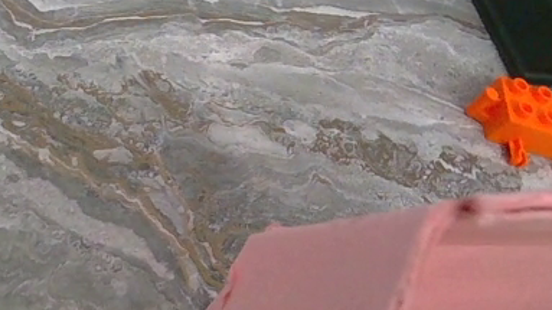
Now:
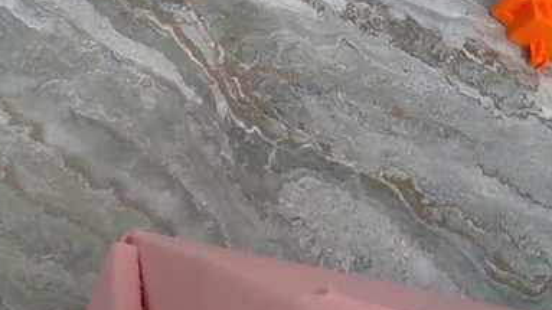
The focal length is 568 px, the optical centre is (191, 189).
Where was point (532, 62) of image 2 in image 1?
[512, 161]
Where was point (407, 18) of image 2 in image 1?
[380, 136]
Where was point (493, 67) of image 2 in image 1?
[472, 174]
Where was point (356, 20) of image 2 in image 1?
[327, 151]
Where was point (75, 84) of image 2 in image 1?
[46, 282]
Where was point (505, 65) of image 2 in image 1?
[484, 169]
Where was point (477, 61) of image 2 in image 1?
[455, 170]
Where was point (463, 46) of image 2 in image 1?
[439, 157]
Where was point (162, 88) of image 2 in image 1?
[132, 269]
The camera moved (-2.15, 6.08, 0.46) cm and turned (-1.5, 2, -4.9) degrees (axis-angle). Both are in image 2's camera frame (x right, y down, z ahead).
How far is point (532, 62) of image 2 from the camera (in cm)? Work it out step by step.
In image 1: (512, 161)
Lens distortion: small
Without the rotation = (512, 161) rotated by (1.5, -2, 4.9) degrees = (488, 173)
Disparity in y = 173 - 62 = 111 px
Pixels from centre = 173 - 189 = -16 px
Depth = (focal length * move down - pixels from centre * move ahead) / disparity = (568 * 6.08 - (-16) * 0.46) / 111 = (3453.44 - (-7.36)) / 111 = 3460.8 / 111 = 31.2 cm
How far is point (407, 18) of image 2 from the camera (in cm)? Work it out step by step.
In image 1: (380, 136)
Lens distortion: small
Without the rotation = (380, 136) rotated by (1.5, -2, 4.9) degrees = (363, 137)
Disparity in y = 137 - 18 = 119 px
Pixels from centre = 137 - 189 = -52 px
Depth = (focal length * move down - pixels from centre * move ahead) / disparity = (568 * 6.08 - (-52) * 0.46) / 119 = (3453.44 - (-23.92)) / 119 = 3477.36 / 119 = 29.2 cm
